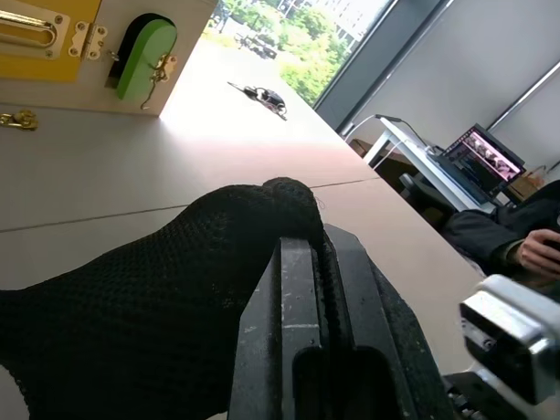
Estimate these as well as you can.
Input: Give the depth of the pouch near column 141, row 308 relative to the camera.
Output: 94 mm
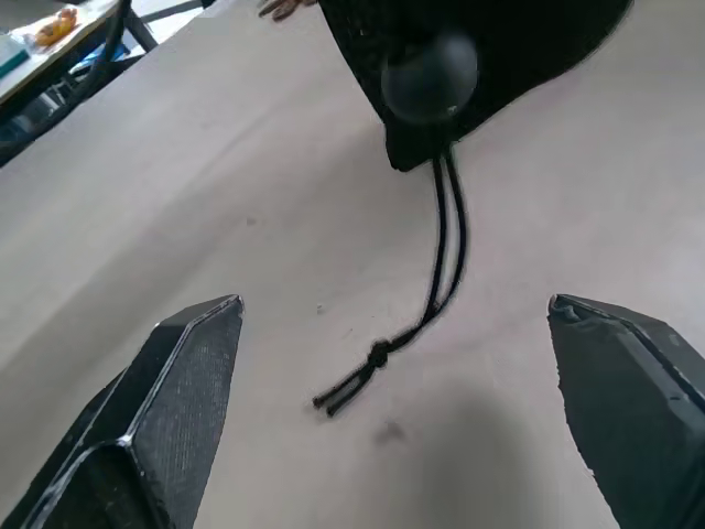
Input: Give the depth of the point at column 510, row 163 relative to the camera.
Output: 163 mm
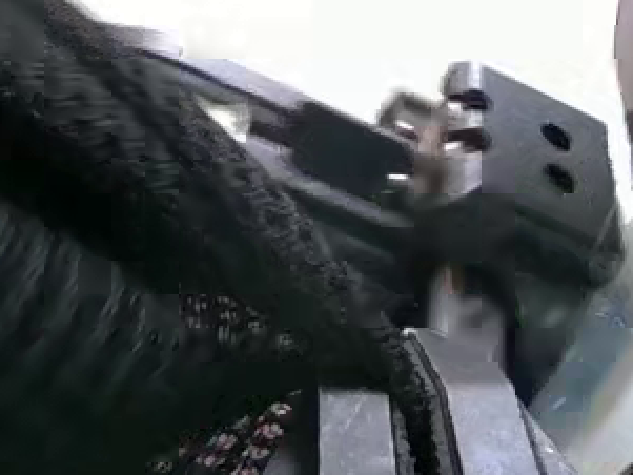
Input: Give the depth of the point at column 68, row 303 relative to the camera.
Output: 75 mm
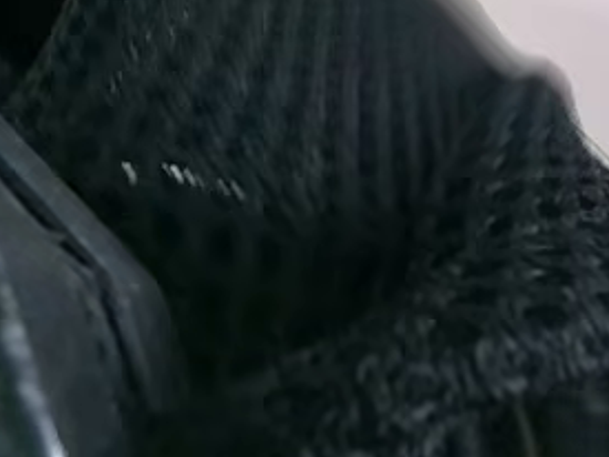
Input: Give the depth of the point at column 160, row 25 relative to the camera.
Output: 90 mm
